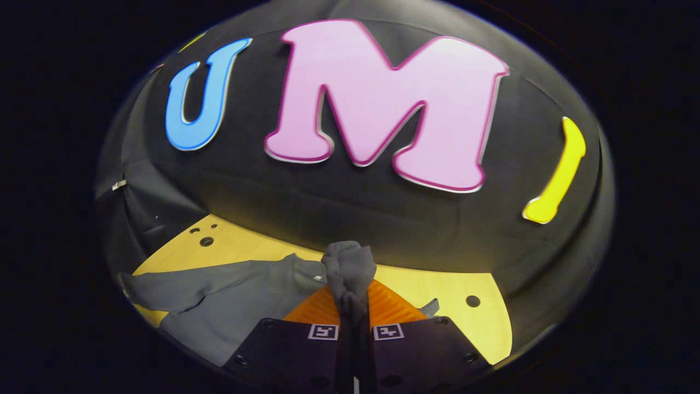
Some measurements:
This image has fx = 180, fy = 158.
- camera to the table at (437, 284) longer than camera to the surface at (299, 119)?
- Yep
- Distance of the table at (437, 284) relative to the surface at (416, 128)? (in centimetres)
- About 46.0 centimeters
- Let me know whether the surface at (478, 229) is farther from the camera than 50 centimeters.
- Nope
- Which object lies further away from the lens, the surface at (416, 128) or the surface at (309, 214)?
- The surface at (309, 214)
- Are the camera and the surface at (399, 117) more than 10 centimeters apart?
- Yep
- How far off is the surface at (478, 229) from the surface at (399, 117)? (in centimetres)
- About 30.7 centimeters
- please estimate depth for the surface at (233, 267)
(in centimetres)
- About 35.6 centimeters
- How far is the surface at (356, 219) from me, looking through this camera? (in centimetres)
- About 34.7 centimeters
